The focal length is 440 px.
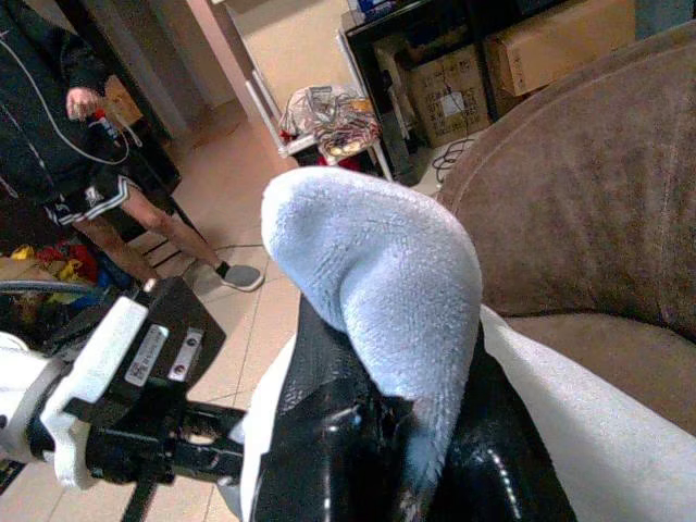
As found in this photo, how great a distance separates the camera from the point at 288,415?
64 millimetres

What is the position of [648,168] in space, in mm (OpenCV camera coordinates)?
(353, -103, 516)

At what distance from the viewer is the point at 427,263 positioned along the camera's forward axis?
60 mm

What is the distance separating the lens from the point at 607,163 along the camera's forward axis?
54.3 centimetres

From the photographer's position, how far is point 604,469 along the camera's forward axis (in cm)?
9.9

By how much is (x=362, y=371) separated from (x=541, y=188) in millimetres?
598

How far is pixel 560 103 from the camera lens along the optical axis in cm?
57.6

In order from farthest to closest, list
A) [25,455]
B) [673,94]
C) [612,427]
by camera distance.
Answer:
[673,94]
[25,455]
[612,427]

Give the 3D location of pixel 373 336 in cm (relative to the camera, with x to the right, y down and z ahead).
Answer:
(0.4, 1.1, 6.1)

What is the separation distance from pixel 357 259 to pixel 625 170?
587 millimetres

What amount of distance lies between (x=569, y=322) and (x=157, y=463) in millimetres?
609

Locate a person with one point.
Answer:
(77, 143)

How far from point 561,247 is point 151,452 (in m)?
0.569

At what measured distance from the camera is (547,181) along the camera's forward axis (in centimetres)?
58.5

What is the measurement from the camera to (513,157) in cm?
60.4

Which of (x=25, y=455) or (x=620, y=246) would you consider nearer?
(x=25, y=455)

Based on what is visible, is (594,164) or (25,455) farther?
(594,164)

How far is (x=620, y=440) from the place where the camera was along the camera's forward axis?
10.0 centimetres
